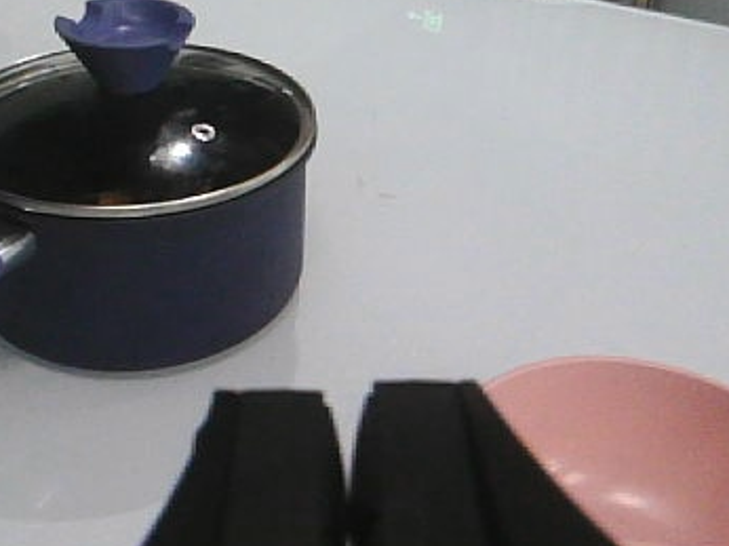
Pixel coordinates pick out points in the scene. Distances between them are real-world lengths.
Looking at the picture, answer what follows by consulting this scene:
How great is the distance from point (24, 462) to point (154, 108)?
164 millimetres

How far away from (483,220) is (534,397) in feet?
0.687

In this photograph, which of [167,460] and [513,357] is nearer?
[167,460]

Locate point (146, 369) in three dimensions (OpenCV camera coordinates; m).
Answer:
(-0.096, 0.042, 0.457)

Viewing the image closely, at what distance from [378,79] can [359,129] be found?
85mm

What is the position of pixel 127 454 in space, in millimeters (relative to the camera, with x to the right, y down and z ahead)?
(-95, 72, 422)

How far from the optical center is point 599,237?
0.573 m

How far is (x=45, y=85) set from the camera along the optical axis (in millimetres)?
496

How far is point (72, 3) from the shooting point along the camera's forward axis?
834mm

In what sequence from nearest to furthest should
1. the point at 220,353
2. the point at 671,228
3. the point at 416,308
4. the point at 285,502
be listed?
the point at 285,502 < the point at 220,353 < the point at 416,308 < the point at 671,228

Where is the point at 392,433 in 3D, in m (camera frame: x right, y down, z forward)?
(0.003, 0.015, 0.102)

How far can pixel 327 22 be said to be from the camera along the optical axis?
82.4 centimetres

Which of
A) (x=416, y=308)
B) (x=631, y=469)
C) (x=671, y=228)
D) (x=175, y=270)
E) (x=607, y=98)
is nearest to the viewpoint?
(x=631, y=469)

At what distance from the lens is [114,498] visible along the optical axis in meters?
0.403

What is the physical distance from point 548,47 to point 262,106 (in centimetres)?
37.0

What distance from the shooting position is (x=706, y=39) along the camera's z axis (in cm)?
82.6

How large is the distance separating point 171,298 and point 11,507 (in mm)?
100

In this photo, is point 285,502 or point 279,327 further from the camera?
point 279,327

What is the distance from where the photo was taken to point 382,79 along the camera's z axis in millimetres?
738

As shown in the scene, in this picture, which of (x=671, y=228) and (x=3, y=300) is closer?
(x=3, y=300)

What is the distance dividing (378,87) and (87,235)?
1.168ft

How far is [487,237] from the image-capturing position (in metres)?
0.566

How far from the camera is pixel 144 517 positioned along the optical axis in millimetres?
396
